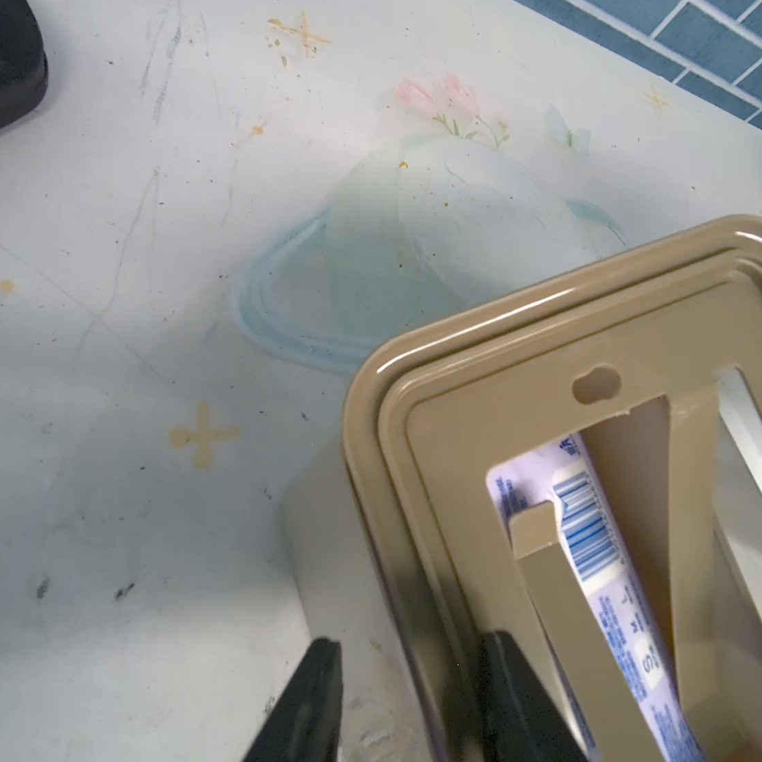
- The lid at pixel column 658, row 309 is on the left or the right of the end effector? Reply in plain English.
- Should be right.
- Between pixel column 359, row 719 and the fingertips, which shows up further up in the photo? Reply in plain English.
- The fingertips are further up in the photo.
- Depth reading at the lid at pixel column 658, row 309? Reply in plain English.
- Estimated at 112mm.
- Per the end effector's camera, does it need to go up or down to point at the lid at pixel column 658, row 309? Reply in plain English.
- The answer is up.
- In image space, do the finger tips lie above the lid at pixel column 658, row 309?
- No.
